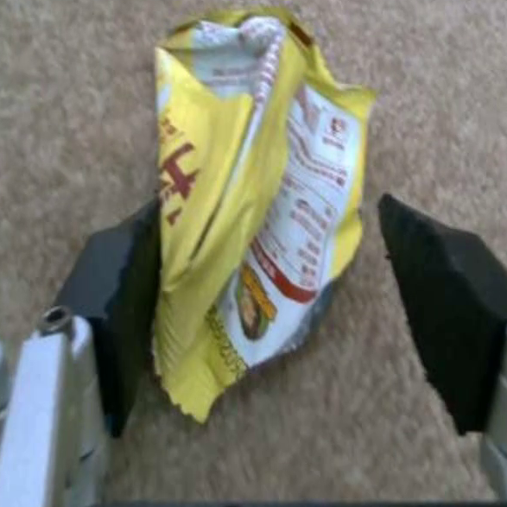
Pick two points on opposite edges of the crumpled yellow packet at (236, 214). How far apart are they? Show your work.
True size ≈ 6.2 cm
Opposite edges: (159, 213), (360, 216)
Size in pixels = √((360 - 159)² + (216 - 213)²) = 201 px
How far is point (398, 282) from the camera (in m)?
0.118
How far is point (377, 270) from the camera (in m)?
0.146
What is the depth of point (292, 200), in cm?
12.7
